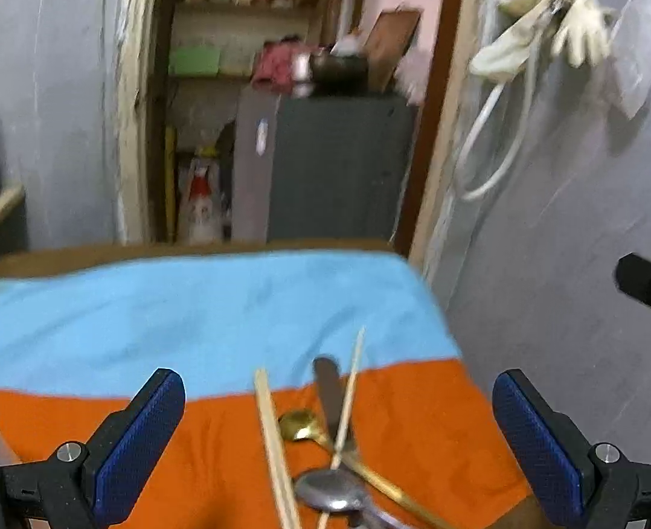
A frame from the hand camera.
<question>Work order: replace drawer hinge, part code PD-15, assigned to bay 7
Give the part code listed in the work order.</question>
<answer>PD-15</answer>
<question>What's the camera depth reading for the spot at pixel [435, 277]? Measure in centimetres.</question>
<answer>101.2cm</answer>
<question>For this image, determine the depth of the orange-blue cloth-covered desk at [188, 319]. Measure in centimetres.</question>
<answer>29.3cm</answer>
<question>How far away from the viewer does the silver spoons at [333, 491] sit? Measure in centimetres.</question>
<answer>18.5cm</answer>
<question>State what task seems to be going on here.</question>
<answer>Picking up or sorting utensils</answer>
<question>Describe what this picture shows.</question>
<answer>A gripper with two dark blue-padded jaws is held over a cloth-covered table with spoons, chopsticks and another utensil on it, with a doorway and a cluttered room behind.</answer>
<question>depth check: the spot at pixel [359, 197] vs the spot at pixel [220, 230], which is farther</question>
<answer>The spot at pixel [220, 230]</answer>
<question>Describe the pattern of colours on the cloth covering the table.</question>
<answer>Broad light blue and orange bands</answer>
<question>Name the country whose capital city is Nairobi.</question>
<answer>Nairobi is the capital of Kenya.</answer>
